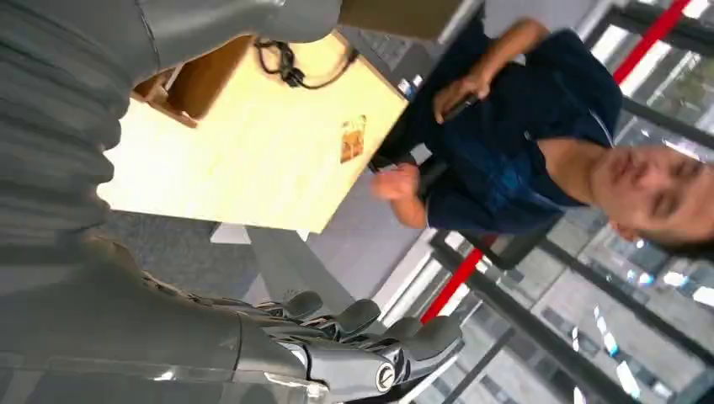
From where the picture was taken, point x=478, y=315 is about 10.1 feet away.
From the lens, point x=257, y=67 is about 1.3 feet away.
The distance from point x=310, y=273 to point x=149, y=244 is 2.0 feet.
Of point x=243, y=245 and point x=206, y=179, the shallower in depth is point x=206, y=179.
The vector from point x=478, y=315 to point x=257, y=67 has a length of 10.2 feet.
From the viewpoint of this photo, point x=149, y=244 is 4.4 feet away.
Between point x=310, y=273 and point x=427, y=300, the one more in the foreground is point x=310, y=273.
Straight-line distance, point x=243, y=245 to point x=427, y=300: 6.2 feet.
